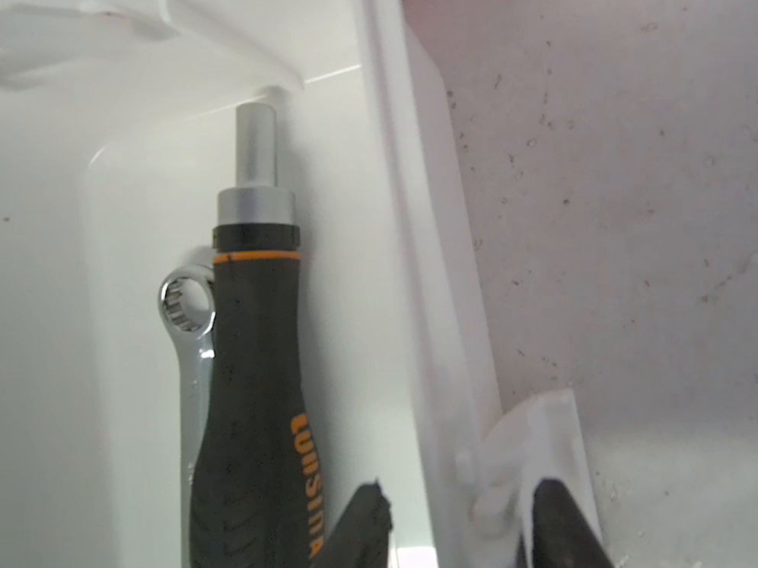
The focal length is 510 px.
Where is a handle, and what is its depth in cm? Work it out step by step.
Pixel: (258, 518)
Endpoints: (197, 460), (318, 460)
Size in the image = 318 - 197 = 121 px
Actual size: about 3.2 cm
Distance = focal length * actual size / size in the image = 510 * 3.2 / 121 = 13.5 cm
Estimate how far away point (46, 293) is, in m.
0.172
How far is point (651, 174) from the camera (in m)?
0.147
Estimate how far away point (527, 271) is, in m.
0.153
